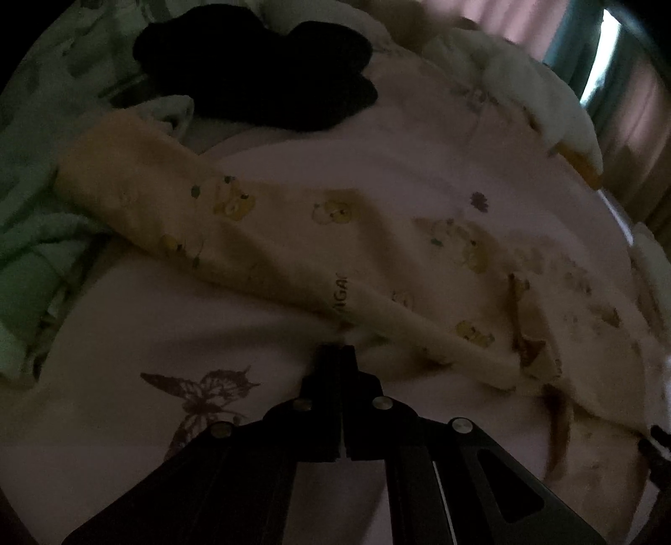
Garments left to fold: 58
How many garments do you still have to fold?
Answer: 58 garments
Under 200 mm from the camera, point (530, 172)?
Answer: no
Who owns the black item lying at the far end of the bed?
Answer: I can't tell from the photo.
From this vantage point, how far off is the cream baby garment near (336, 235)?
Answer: 130 mm
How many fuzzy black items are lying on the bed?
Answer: There is one fuzzy black item on the bed.
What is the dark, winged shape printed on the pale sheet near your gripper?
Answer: It is a printed butterfly.
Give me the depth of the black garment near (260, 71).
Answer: 200 mm
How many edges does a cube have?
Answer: 12 edges
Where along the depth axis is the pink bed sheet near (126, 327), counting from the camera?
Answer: 81 mm
